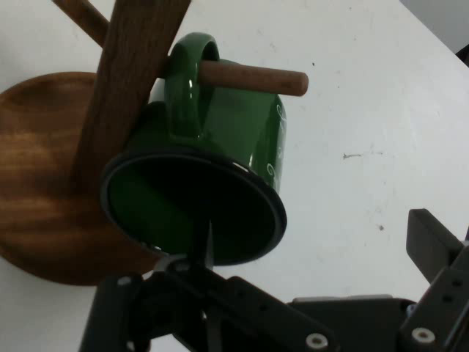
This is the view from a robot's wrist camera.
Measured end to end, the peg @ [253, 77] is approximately 4.4 centimetres.
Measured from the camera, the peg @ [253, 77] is 17.8 centimetres away.
